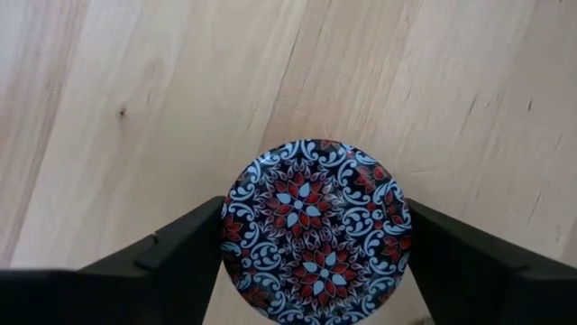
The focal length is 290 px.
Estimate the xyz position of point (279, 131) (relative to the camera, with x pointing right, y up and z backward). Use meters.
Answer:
(-0.004, 0.013, -0.130)

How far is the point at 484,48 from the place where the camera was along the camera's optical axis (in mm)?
126

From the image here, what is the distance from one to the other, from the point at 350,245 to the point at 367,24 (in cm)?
9.4

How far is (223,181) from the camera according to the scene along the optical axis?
0.132 metres

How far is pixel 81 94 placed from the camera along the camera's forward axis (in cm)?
13.2

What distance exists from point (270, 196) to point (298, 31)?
78 mm

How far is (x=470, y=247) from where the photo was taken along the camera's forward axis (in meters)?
0.069

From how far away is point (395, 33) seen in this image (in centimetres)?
12.7

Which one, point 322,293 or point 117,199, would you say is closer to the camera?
point 322,293

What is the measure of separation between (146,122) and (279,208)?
80 millimetres

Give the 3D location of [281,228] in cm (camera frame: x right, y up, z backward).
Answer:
(-0.2, -2.1, -9.2)

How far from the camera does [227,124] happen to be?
0.429 ft

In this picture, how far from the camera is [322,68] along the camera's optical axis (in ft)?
0.422

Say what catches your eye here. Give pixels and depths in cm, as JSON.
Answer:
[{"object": "purple patterned cup", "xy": [315, 229], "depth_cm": 9.2}]

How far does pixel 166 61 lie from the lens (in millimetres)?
131

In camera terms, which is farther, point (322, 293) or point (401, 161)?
point (401, 161)

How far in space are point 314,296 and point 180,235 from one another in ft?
0.156

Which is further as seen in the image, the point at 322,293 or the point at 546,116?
the point at 546,116
